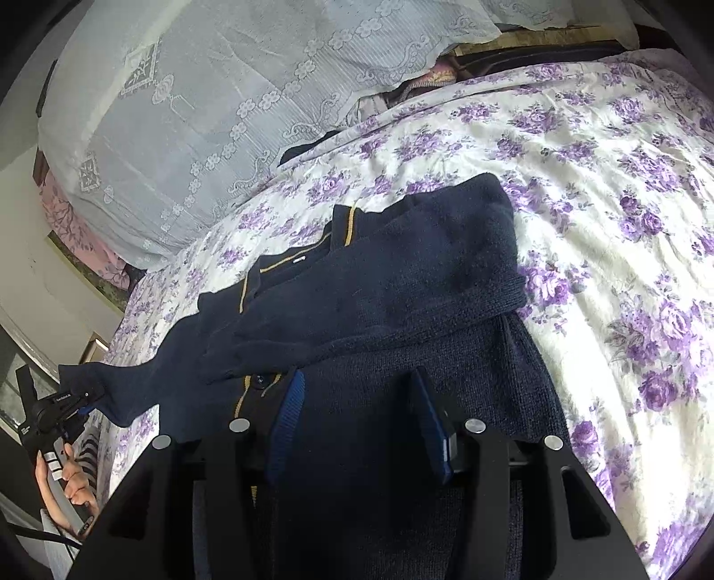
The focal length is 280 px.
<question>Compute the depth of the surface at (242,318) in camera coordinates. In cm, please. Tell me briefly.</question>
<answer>Around 24.7 centimeters.</answer>
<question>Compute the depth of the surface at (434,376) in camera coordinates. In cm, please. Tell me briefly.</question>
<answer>Around 11.7 centimeters.</answer>
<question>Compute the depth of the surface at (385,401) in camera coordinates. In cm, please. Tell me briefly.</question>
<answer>Around 12.2 centimeters.</answer>
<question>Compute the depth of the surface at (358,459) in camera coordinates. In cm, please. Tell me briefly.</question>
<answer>Around 11.0 centimeters.</answer>
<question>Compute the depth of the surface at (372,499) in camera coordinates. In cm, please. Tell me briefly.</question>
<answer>Around 9.5 centimeters.</answer>
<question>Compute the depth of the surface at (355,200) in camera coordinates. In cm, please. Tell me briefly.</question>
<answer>Around 31.1 centimeters.</answer>
